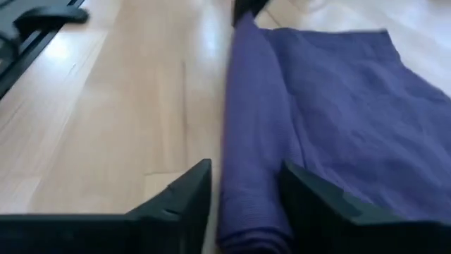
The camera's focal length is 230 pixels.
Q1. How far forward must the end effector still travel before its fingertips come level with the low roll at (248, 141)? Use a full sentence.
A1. The approach-axis offset between the TCP and the low roll at (248, 141) is 0.015 metres.

